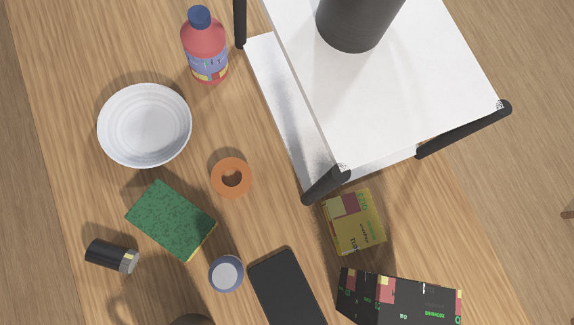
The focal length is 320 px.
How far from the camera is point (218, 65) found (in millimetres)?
509

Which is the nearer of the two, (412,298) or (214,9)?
(412,298)

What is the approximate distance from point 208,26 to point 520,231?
52.16 inches

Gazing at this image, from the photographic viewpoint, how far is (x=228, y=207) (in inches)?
20.00

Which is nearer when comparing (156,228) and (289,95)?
(156,228)

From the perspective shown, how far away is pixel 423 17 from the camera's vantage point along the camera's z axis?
15.75 inches

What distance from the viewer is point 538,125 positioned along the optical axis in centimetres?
134.3

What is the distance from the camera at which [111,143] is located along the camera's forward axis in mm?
496

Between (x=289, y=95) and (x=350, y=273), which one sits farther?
(x=289, y=95)

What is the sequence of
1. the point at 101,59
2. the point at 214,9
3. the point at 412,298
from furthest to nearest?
the point at 214,9 → the point at 101,59 → the point at 412,298

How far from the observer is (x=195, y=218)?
1.519 ft

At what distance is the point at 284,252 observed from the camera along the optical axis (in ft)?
1.618

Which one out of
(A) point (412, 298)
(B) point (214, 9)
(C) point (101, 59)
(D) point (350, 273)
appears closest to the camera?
(A) point (412, 298)

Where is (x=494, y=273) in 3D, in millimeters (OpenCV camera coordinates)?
(342, 182, 534)

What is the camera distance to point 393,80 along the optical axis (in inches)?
14.66

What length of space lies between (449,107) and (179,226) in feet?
1.251

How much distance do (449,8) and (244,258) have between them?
148.7cm

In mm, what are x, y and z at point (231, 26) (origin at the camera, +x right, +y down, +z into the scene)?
(-102, -247, 590)

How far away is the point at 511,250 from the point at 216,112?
121.4 cm

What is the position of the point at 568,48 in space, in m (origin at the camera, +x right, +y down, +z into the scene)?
(1.272, -0.516, 1.467)

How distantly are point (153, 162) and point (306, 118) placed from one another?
254 mm

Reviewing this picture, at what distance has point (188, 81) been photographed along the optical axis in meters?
0.553
